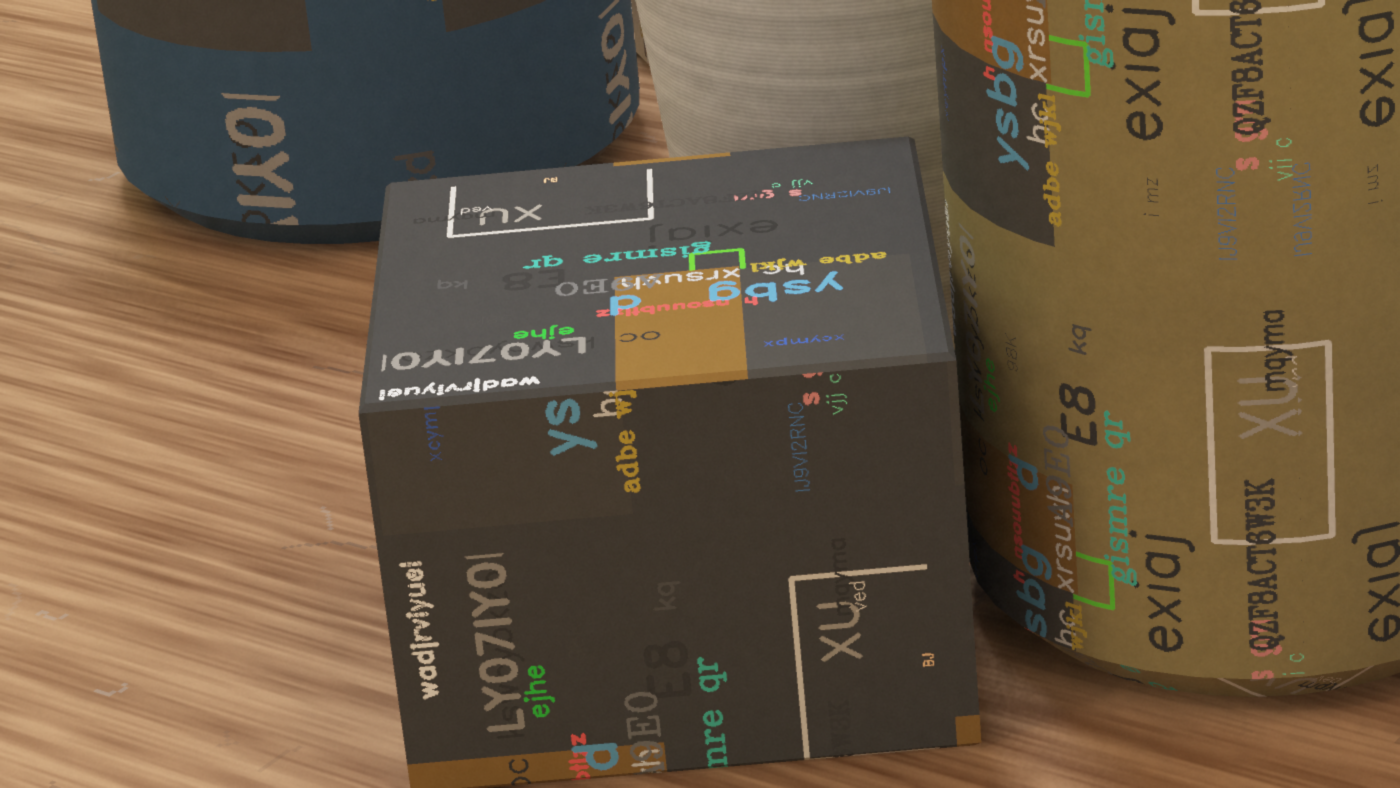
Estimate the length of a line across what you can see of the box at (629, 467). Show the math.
True size ≈ 6.8 cm
Opposite edges: (369, 490), (960, 439)
Size in pixels = √((960 - 369)² + (490 - 439)²) = 593 px
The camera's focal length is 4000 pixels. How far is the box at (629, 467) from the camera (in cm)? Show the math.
Distance = focal length × true size / size in pixels = 4000 × 6.8 / 593 = 45.9 cm
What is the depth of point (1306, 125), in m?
0.443
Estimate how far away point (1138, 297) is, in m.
0.457
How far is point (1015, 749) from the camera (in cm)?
47.6
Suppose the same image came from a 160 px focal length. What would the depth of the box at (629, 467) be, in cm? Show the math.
Distance = focal length × true size / size in pixels = 160 × 6.8 / 593 = 1.8 cm
